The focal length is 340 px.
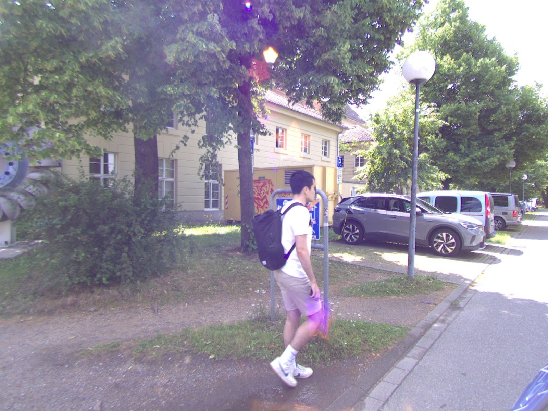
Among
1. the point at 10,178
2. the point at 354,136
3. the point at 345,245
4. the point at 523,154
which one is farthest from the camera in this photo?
the point at 354,136

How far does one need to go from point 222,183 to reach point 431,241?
19.8 feet

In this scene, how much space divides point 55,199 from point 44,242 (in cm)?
66

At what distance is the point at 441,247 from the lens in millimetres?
9150

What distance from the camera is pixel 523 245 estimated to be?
1180cm

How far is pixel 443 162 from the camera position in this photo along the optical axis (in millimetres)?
19272

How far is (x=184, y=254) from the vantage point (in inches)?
233

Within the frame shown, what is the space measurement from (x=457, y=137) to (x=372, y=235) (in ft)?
44.3

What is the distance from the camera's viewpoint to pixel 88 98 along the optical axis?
424cm

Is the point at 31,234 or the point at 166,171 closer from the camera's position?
the point at 31,234

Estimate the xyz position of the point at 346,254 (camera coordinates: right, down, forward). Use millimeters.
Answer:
(1861, 1226, 8731)

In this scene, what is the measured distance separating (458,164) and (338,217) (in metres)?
11.7

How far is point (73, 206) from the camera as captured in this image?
16.2 feet

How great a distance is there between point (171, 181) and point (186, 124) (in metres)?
13.4

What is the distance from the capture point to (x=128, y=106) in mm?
4423

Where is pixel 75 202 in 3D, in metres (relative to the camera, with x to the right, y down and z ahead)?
(-2.72, -0.04, 4.68)

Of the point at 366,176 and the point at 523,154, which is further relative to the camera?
the point at 523,154

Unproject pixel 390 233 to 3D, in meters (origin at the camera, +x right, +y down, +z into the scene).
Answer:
(3.46, 0.81, 10.07)

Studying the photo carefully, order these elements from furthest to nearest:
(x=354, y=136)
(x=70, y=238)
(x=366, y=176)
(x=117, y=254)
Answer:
(x=354, y=136)
(x=366, y=176)
(x=117, y=254)
(x=70, y=238)

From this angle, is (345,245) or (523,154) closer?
(345,245)

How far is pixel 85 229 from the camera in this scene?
4977 millimetres

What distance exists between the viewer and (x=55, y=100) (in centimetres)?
451

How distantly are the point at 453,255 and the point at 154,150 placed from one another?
1445 cm
